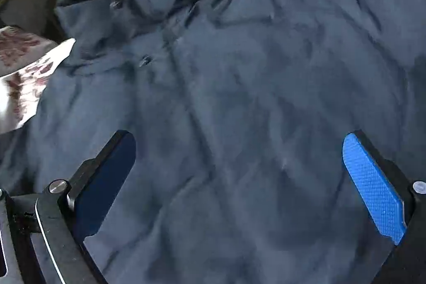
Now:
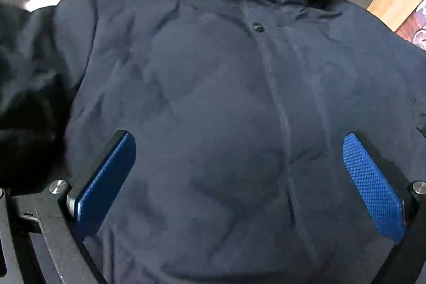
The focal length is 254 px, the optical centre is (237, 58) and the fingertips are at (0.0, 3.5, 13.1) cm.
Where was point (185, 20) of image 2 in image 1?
[85, 91]
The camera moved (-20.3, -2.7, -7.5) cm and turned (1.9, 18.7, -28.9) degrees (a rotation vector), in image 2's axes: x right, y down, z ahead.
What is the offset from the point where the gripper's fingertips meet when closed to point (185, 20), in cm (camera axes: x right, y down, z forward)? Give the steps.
Same point in image 1: (85, 91)
Lens distortion: too large to triangulate
Depth by eye ≈ 26.2 cm
Right of the camera ≈ -5.5 cm
Down from the camera ≈ -4.0 cm
From the fingertips = (right, down, depth) - fingertips = (-5.5, -4.0, 26.2) - (0.0, 3.5, 13.1) = (-5.5, -7.5, 13.1) cm
Would the fingertips close on that exact spot? no
